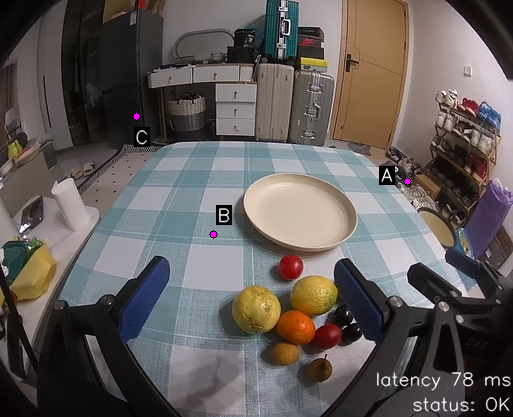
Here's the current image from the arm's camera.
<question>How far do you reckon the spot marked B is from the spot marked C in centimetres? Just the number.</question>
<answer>203.4</answer>
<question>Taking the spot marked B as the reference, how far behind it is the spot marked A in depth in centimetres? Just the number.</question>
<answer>108.1</answer>
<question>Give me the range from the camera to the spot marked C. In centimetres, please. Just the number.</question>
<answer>169.0</answer>
